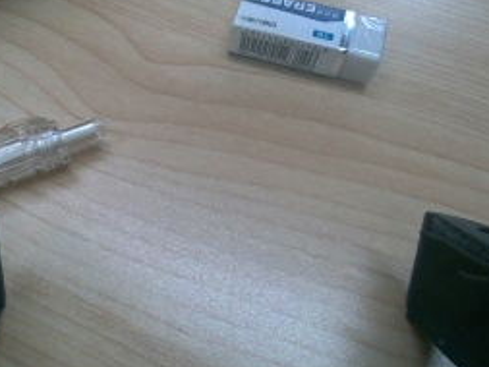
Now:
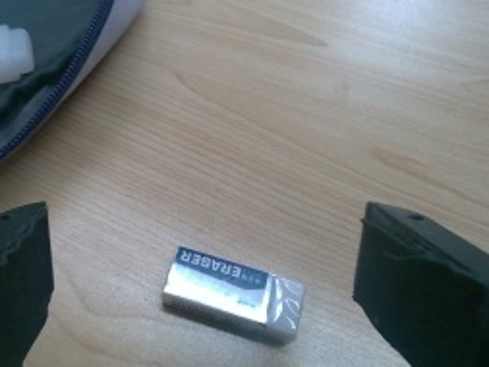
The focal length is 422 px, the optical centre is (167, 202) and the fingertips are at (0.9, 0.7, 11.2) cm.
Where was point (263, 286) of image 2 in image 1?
[341, 20]
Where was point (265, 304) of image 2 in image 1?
[344, 35]
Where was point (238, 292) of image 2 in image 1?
[314, 25]
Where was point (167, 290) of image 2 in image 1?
[236, 24]
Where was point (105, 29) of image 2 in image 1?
out of view
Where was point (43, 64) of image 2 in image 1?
out of view
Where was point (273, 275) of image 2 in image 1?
[351, 11]
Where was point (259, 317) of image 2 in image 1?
[338, 46]
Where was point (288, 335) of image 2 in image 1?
[371, 62]
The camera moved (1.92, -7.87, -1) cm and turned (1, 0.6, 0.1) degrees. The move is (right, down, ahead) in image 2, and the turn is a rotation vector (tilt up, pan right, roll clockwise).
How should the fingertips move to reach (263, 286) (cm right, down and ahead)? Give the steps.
Match in image 1: (341, 20)
Lens distortion: small
With the camera's turn undone = (341, 20) rotated by (-1, -0.6, -0.1) degrees = (334, 29)
Parallax in y = 29 - 286 = -257 px
Pixels from centre = 29 - 202 = -173 px
Depth = (focal length * move down - pixels from centre * move ahead) / parallax = (422 * (-7.87) - (-173) * (-1)) / (-257) = (-3321.14 - 173) / (-257) = -3494.14 / (-257) = 13.6 cm
Right of the camera = (x - centre x) * depth / focal length = (263 - 167) * 13.6 / 422 = 3.1 cm
Down from the camera = (y - centre y) * depth / focal length = (286 - 202) * 13.6 / 422 = 2.7 cm
From the fingertips = (right, down, depth) - fingertips = (3.1, 2.7, 13.6) - (0.9, 0.7, 11.2) = (2.2, 2.0, 2.4) cm
Between the fingers? no
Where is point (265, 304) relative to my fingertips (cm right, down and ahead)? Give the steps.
Match in image 1: (344, 35)
Lens distortion: small
With the camera's turn undone = (344, 35) rotated by (-1, -0.6, -0.1) degrees = (337, 44)
Parallax in y = 44 - 304 = -260 px
Pixels from centre = 44 - 202 = -158 px
Depth = (focal length * move down - pixels from centre * move ahead) / parallax = (422 * (-7.87) - (-158) * (-1)) / (-260) = (-3321.14 - 158) / (-260) = -3479.14 / (-260) = 13.4 cm
Right of the camera = (x - centre x) * depth / focal length = (265 - 167) * 13.4 / 422 = 3.1 cm
Down from the camera = (y - centre y) * depth / focal length = (304 - 202) * 13.4 / 422 = 3.2 cm
From the fingertips = (right, down, depth) - fingertips = (3.1, 3.2, 13.4) - (0.9, 0.7, 11.2) = (2.2, 2.5, 2.2) cm
Between the fingers? no
